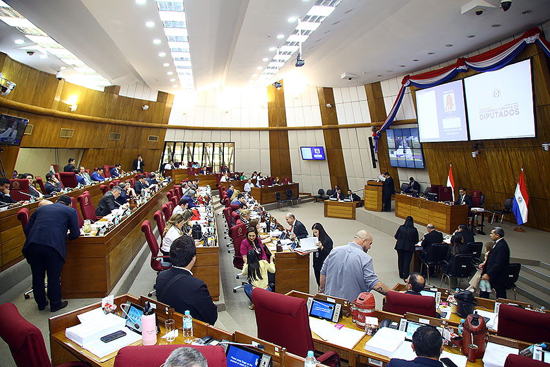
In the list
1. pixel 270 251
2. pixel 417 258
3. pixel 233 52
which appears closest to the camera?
pixel 270 251

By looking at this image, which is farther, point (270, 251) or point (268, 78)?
point (268, 78)

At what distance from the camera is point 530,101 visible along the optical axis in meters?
8.94

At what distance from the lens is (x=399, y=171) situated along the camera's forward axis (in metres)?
15.7

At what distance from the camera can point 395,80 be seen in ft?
49.5

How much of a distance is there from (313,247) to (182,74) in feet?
36.9

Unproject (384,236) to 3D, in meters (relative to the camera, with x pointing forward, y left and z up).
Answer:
(11.41, -3.51, -1.71)

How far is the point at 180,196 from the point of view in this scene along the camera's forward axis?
11.6 m

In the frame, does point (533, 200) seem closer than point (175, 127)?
Yes

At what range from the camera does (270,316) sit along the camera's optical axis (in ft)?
9.06

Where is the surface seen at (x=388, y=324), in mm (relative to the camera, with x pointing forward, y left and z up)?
(3014, -967, -1201)

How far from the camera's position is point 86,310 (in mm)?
3039

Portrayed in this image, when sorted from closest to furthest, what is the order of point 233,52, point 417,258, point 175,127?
1. point 417,258
2. point 233,52
3. point 175,127

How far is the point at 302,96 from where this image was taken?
19359 mm

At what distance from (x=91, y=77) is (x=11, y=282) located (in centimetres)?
1013

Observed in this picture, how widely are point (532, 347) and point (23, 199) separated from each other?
26.0 feet

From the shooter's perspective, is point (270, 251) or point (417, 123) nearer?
point (270, 251)

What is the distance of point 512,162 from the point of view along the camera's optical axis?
1030 cm

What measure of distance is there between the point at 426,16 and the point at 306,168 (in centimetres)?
1153

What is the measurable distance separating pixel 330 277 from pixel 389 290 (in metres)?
0.61

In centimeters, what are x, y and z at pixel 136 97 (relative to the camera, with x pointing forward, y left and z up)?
(1652, 645, 402)

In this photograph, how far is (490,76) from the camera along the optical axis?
1000 cm

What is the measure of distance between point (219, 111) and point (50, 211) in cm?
1640
